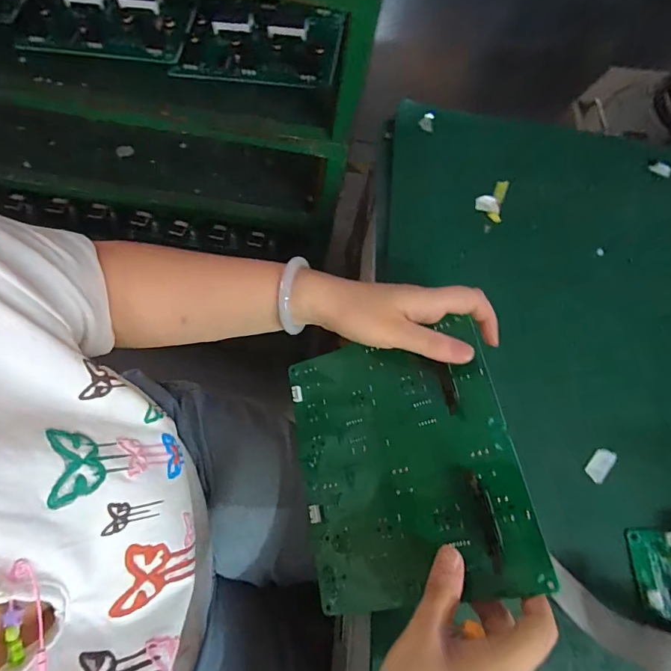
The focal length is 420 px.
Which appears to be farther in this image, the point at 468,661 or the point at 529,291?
the point at 529,291

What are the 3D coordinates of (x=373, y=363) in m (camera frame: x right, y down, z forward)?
(0.032, 0.025, 0.361)

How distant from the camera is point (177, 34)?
0.431 metres

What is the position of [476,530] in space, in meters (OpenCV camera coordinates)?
(0.098, 0.136, 0.294)

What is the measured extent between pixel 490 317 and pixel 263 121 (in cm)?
29.2

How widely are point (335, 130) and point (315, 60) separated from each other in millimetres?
78

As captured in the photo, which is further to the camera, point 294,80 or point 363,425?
point 294,80

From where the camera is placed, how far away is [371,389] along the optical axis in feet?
1.170

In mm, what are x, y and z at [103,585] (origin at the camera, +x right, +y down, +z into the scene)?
(-131, 141, 232)

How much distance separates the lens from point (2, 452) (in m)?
0.182

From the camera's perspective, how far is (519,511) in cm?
28.6

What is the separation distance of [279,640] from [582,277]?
60.1 cm

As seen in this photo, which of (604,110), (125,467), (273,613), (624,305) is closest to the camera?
(125,467)

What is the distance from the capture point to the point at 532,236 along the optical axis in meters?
0.463

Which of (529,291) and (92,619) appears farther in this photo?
(529,291)

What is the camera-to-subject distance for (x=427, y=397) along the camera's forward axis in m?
0.335

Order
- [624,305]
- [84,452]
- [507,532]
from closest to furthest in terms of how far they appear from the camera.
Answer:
[84,452]
[507,532]
[624,305]

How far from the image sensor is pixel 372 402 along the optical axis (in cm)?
35.4

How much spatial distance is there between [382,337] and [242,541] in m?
0.304

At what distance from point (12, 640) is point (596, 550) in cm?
38.8

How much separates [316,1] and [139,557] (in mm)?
389

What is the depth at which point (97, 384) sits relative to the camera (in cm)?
24.0

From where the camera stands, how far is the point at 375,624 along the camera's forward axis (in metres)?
0.299
